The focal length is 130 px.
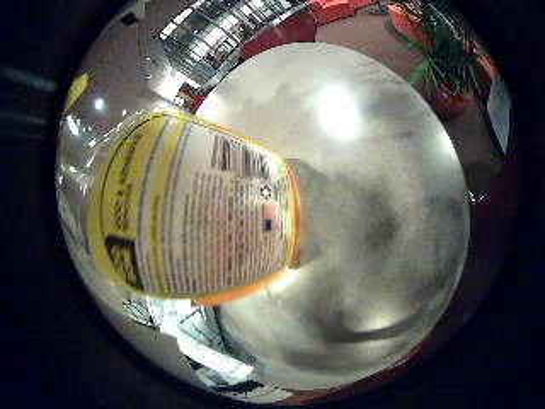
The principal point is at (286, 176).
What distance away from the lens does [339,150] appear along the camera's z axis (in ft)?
0.251

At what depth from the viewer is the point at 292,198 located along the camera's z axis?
0.079 metres

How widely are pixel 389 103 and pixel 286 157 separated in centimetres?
8.4

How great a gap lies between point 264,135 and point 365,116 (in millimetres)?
90

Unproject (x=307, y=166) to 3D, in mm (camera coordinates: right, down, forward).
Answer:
(12, -5, 87)

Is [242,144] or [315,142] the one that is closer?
[242,144]

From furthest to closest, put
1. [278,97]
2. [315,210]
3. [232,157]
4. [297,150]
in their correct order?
[278,97] > [297,150] > [315,210] > [232,157]

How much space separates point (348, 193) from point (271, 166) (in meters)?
0.047

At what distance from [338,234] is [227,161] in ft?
0.220

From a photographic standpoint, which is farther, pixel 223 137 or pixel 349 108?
pixel 349 108

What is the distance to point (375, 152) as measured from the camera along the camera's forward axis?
64 millimetres

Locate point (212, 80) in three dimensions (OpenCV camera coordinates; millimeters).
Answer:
(-2510, -2973, 3097)

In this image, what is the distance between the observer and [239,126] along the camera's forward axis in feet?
0.532

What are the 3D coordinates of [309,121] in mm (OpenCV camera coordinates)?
(15, -41, 96)

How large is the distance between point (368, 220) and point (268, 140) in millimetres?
103

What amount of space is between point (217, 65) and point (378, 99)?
486.4 centimetres

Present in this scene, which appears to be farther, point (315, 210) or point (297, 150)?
point (297, 150)

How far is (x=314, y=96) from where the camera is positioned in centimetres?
10.1

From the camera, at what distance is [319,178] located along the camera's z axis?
0.261 feet

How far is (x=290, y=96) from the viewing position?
0.390 ft

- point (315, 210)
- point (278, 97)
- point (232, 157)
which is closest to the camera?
point (232, 157)

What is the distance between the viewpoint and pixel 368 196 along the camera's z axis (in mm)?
60

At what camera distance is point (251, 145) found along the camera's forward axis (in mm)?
67
